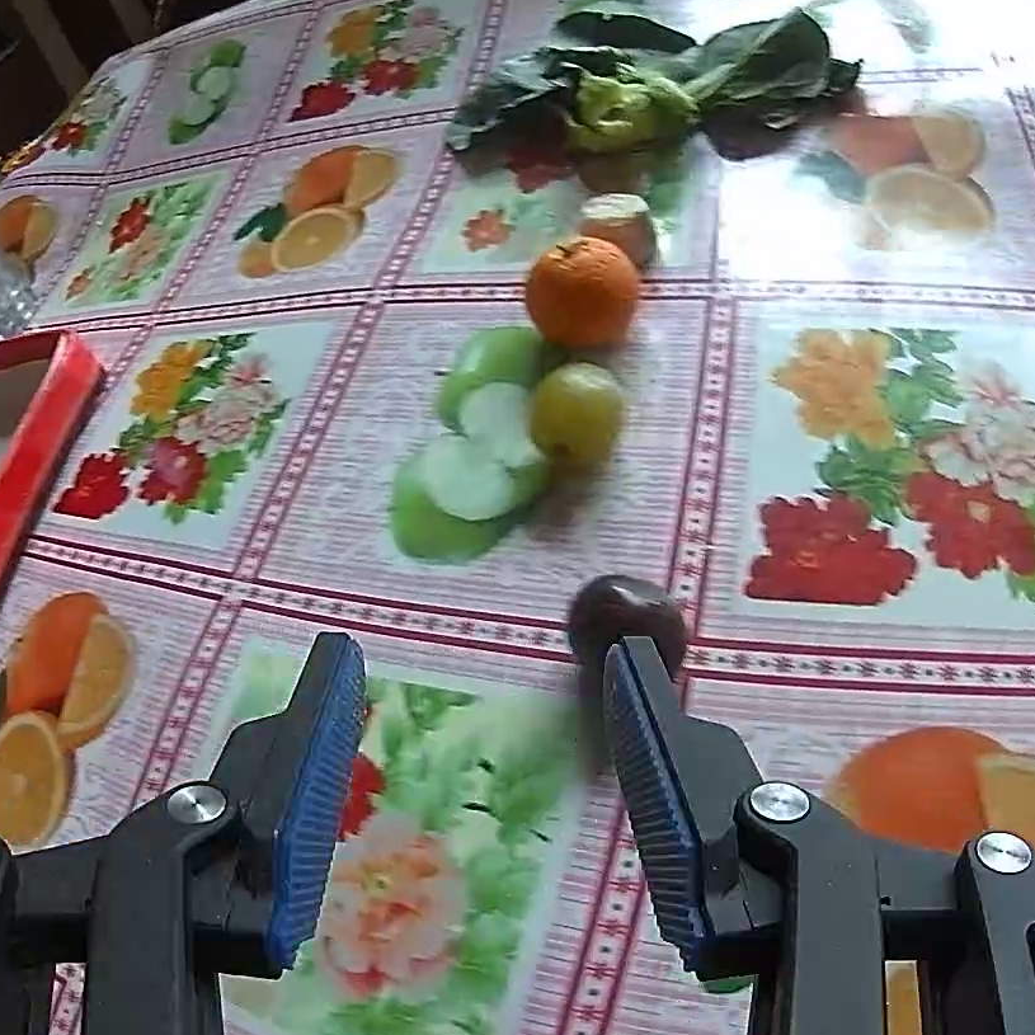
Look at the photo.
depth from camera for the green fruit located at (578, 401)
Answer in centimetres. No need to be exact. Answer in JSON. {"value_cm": 20}
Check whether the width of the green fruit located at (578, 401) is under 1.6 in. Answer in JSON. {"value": true}
